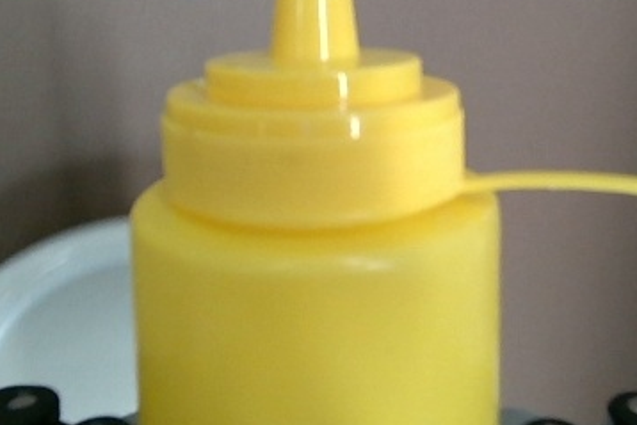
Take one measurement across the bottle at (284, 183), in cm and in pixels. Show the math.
Actual size ≈ 4.1 cm
Endpoints: (159, 183), (461, 183)
Size in pixels = 461 - 159 = 302 px
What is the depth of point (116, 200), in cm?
32.2
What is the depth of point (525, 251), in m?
0.43
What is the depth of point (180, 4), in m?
0.31
